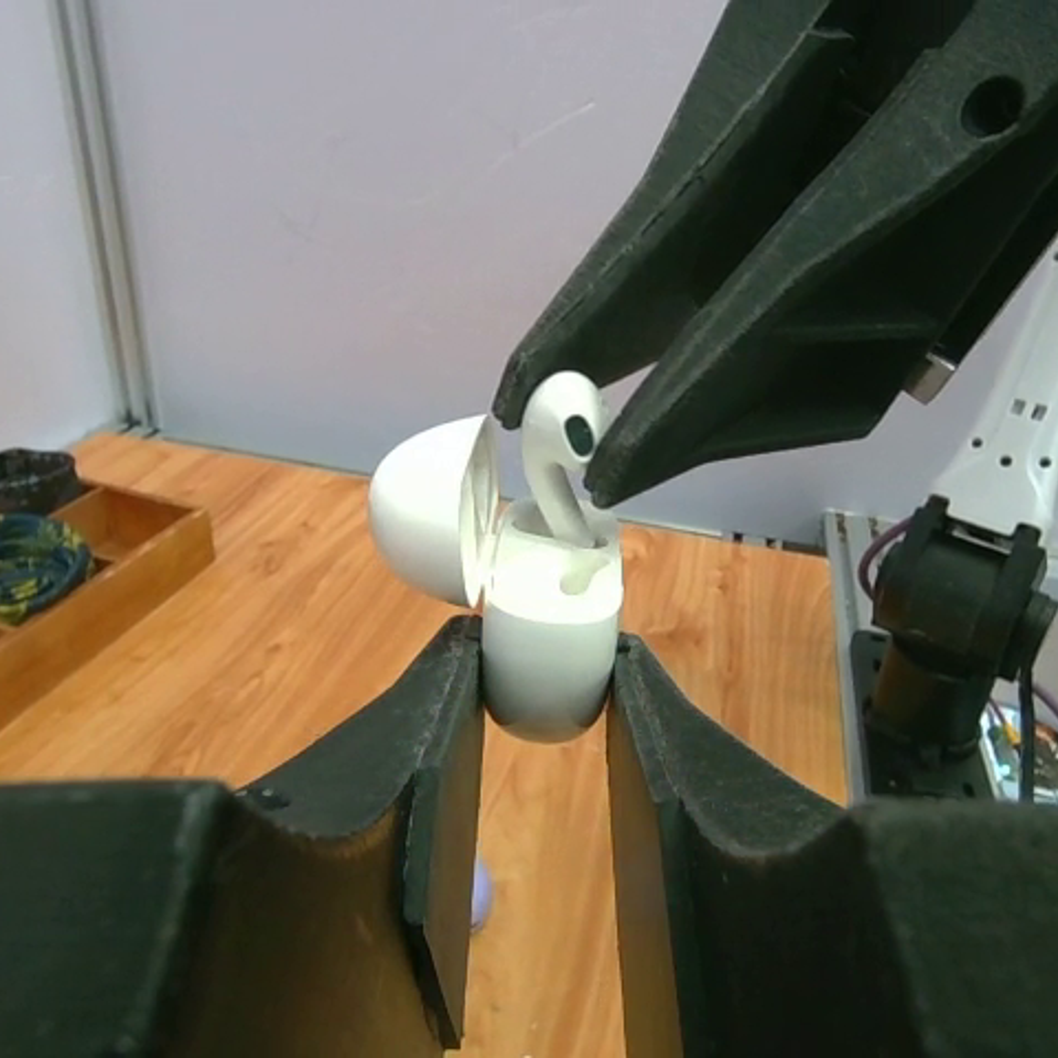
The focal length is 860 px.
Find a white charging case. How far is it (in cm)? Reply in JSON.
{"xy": [547, 594], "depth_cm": 12.1}
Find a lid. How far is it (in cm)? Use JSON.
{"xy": [435, 494], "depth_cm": 11.8}
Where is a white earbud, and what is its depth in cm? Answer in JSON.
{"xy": [563, 424], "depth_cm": 12.5}
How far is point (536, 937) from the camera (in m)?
0.393
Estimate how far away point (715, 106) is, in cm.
13.4
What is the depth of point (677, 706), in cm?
10.4
